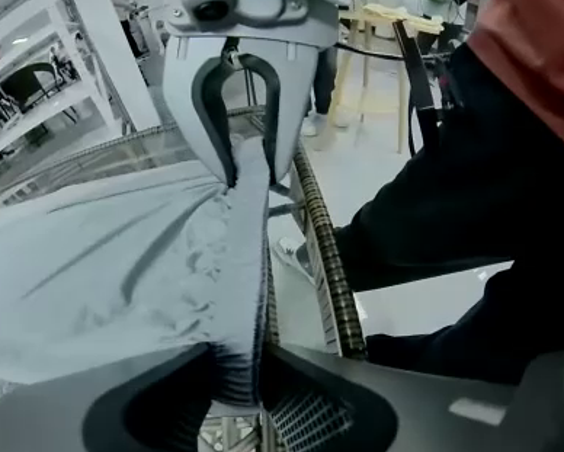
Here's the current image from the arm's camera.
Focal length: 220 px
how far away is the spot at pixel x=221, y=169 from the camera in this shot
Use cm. 14.8
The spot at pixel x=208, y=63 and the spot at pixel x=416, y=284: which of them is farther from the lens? spot at pixel x=416, y=284
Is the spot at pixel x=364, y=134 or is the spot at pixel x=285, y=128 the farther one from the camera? spot at pixel x=364, y=134
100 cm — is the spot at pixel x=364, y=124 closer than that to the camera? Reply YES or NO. NO
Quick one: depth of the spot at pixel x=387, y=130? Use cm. 161.2
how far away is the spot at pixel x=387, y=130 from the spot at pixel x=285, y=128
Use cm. 180.4
